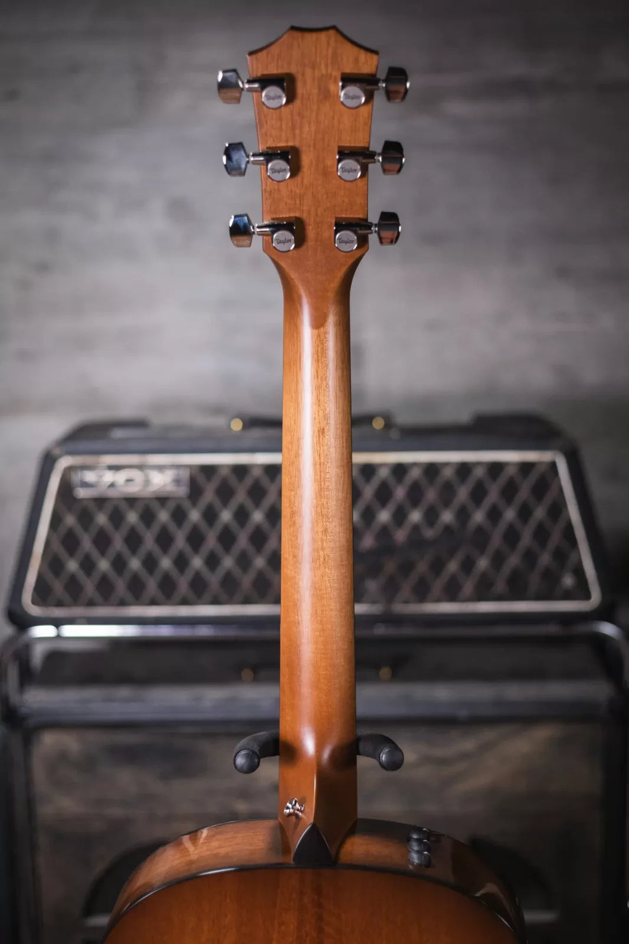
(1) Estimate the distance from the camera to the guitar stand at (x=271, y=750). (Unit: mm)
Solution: 983
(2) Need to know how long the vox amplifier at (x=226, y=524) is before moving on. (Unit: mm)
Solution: 624
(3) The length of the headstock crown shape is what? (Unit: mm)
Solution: 195
